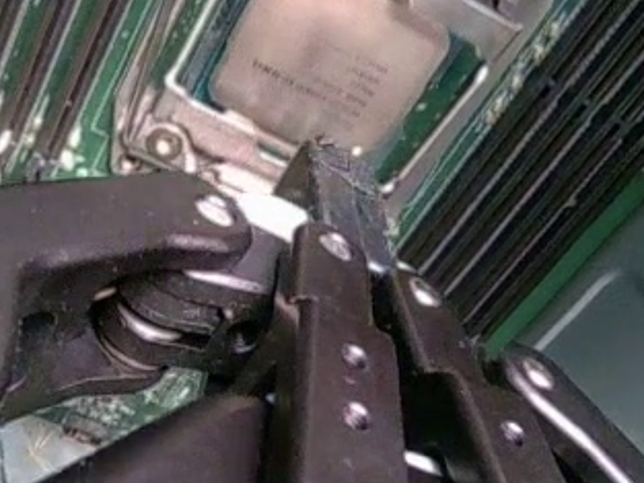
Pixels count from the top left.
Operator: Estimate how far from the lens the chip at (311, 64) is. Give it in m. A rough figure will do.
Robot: 0.18 m
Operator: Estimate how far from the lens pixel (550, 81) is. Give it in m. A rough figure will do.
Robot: 0.19 m
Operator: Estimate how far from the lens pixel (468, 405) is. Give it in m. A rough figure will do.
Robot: 0.10 m
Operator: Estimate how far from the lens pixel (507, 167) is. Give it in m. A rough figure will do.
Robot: 0.20 m
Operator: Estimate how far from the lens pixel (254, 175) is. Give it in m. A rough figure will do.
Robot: 0.19 m
